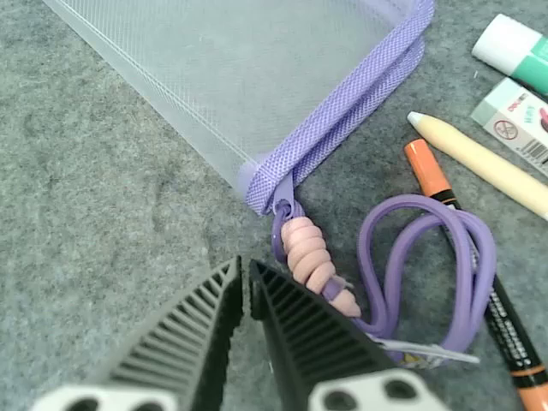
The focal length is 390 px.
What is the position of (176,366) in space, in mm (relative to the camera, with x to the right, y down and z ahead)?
(-20, 35, 83)

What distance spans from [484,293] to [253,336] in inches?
3.43

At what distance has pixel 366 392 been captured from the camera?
0.073 metres

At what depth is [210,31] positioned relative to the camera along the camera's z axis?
0.694 feet

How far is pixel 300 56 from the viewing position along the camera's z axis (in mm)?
202

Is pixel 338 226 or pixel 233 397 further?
pixel 338 226

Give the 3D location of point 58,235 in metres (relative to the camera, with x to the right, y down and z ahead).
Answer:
(-0.096, 0.013, 0.174)

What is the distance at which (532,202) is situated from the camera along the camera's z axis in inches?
6.31

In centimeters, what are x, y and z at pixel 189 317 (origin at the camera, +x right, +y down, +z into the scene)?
(-2.2, 2.9, 10.2)

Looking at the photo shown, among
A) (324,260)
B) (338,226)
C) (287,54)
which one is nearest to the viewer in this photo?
(324,260)

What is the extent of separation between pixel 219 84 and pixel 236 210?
0.070 metres

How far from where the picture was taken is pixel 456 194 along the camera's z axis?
0.557ft

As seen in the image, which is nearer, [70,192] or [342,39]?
[70,192]

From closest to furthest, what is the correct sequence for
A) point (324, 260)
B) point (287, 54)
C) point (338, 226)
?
point (324, 260) < point (338, 226) < point (287, 54)

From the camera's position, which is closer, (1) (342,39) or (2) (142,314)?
(2) (142,314)

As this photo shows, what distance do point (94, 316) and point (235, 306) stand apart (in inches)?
2.90

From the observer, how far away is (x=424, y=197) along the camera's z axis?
0.498 feet

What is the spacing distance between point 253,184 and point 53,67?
0.447 feet

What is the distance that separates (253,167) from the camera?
15.9 centimetres

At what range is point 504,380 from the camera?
0.471 ft

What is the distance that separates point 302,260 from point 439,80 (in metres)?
0.119

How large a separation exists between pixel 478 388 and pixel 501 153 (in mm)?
99

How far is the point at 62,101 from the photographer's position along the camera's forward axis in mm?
200
